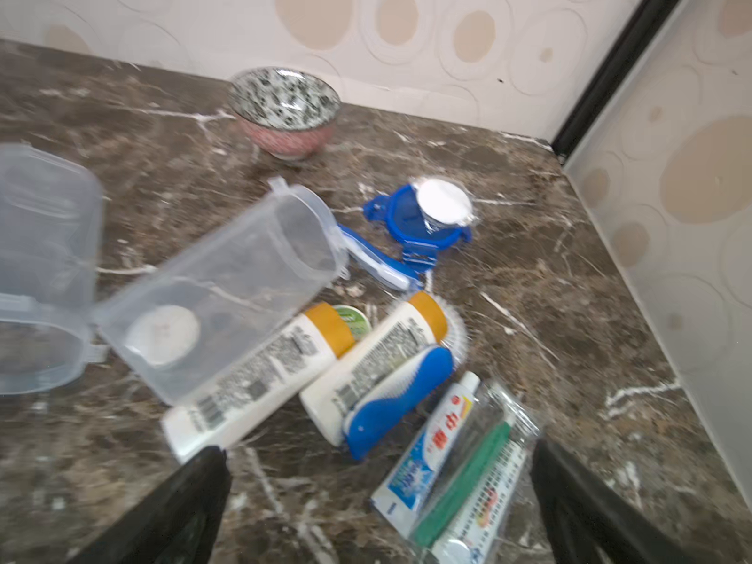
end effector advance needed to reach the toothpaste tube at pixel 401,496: 5.7cm
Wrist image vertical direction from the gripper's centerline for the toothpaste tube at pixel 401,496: down
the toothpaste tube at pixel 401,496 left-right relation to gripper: right
